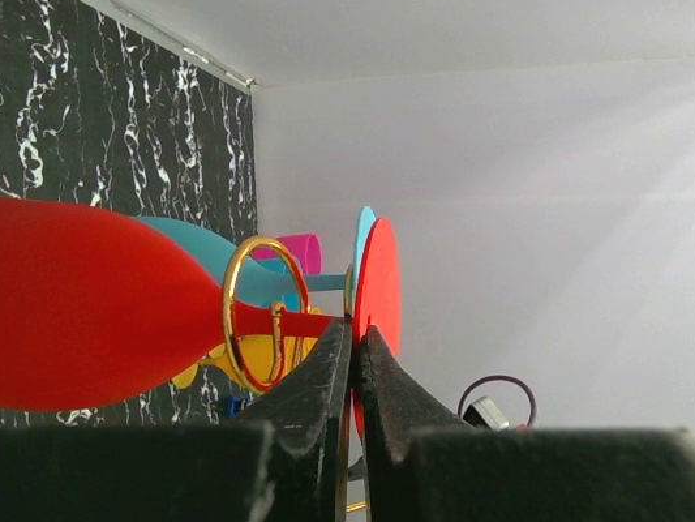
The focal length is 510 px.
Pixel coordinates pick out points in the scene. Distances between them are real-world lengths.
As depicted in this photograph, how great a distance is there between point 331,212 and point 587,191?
1.558 feet

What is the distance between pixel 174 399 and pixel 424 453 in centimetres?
72.3

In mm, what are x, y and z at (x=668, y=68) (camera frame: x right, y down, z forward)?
(559, -335, 860)

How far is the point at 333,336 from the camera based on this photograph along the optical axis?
11.8 cm

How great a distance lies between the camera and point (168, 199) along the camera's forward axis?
694mm

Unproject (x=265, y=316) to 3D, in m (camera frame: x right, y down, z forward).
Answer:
(-0.024, 0.017, 0.154)

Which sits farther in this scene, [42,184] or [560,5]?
[560,5]

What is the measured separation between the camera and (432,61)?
90.9 cm

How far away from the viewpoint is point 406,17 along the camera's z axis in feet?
2.366

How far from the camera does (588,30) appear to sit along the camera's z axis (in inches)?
29.72

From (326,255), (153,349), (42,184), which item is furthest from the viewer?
(326,255)

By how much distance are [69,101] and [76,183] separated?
0.273ft

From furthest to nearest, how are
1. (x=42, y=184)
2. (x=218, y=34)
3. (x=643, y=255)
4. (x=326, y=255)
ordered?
(x=326, y=255) > (x=643, y=255) > (x=218, y=34) > (x=42, y=184)

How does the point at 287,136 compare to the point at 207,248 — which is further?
the point at 287,136

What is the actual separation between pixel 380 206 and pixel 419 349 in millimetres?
286

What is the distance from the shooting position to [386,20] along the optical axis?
2.397 feet

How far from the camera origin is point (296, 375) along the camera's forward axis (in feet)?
0.311

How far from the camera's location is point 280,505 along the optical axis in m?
0.041

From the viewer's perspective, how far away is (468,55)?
0.870 m

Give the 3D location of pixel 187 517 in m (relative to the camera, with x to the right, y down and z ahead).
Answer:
(-0.009, 0.015, 0.030)

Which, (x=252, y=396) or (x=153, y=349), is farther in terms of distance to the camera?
(x=252, y=396)

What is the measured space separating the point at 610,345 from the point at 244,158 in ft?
2.440

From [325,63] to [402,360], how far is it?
0.577m
